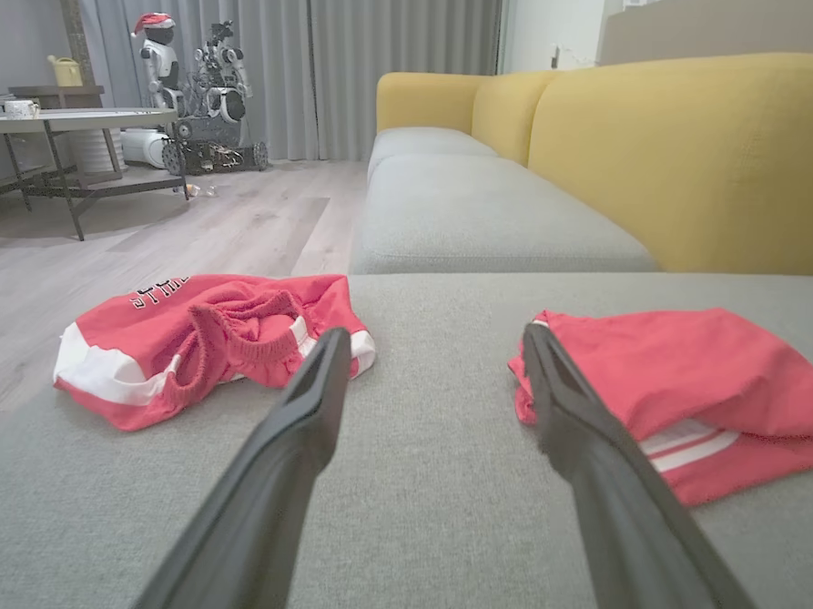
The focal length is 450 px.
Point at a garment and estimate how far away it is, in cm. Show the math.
Location: (208, 329)
Edge pixels: (54, 378), (351, 306)
Span in pixels = sqrt((351 - 54)^2 + (378 - 306)^2) = 306 px
Real span: about 22.9 cm
Distance = focal length * real span / span in pixels = 450 * 22.9 / 306 = 33.7 cm
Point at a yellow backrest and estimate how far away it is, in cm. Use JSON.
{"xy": [730, 150], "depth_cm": 70.5}
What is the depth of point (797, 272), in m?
0.76
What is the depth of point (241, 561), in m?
0.06
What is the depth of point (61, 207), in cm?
213.5
